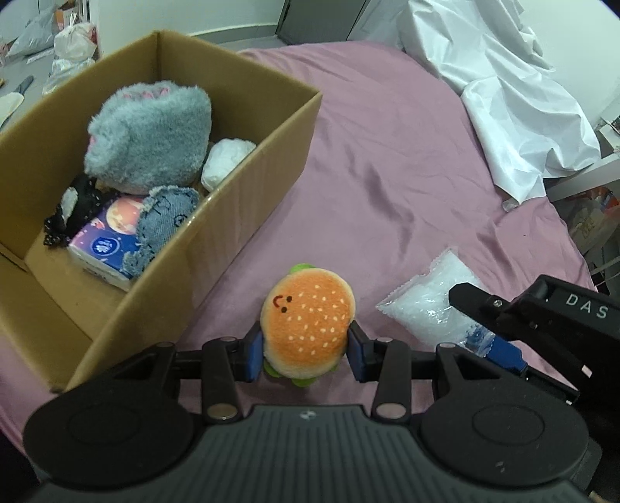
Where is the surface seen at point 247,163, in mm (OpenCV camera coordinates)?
(-25, -40, 114)

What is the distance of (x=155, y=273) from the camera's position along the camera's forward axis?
0.291ft

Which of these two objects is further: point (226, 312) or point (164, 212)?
point (226, 312)

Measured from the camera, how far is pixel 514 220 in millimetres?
298

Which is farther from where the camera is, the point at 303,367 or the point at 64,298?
the point at 64,298

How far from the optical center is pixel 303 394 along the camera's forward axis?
0.17 metres

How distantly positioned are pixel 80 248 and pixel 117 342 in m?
0.09

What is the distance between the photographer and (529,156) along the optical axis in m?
0.44

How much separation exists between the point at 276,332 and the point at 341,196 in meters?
0.15

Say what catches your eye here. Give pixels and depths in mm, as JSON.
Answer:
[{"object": "crumpled white sheet", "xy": [503, 85], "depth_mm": 414}, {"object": "tissue pack", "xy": [108, 248], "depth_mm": 139}, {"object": "orange burger plush", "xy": [307, 322], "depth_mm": 123}, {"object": "open cardboard box", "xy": [248, 186], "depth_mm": 127}, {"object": "grey fluffy plush", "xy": [151, 136], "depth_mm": 141}]

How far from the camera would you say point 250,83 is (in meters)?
0.16

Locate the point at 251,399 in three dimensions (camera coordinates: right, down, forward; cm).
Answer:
(-3.4, 8.5, 15.7)

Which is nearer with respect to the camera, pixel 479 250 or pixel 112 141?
pixel 112 141

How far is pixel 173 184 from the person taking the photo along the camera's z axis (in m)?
0.17

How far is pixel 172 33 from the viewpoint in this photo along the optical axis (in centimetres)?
14.9

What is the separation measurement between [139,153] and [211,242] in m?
0.08

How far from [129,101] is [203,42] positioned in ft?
0.22

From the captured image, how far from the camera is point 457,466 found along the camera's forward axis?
0.129ft
